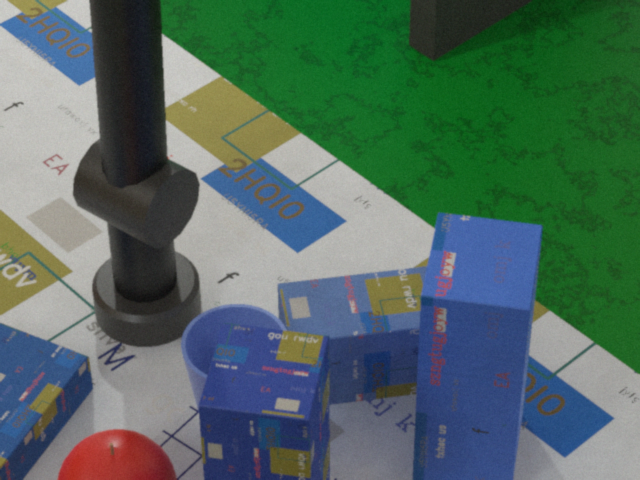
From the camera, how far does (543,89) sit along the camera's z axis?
2.684 meters

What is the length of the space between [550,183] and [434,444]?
1270 mm

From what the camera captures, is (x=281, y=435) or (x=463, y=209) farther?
(x=463, y=209)

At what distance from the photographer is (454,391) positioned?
1.270 metres

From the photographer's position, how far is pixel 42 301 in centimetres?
148.2

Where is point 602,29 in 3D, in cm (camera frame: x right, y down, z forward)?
(41.9, -31.2, 278.3)

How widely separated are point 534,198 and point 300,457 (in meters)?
1.409

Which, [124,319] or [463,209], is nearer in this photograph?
[124,319]

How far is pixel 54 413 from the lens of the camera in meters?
1.366

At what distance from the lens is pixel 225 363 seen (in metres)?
1.164

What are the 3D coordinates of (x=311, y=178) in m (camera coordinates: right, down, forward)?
(-0.007, -0.052, 1.583)

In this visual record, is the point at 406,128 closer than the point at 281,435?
No

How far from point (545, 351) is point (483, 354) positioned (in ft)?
0.695

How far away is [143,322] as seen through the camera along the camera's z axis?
4.665 feet

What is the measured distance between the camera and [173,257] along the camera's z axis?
1.426 meters

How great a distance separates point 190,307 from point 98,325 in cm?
7.9

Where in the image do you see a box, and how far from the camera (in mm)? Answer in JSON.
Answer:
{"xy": [474, 347], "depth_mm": 1236}

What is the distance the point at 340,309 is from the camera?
54.02 inches
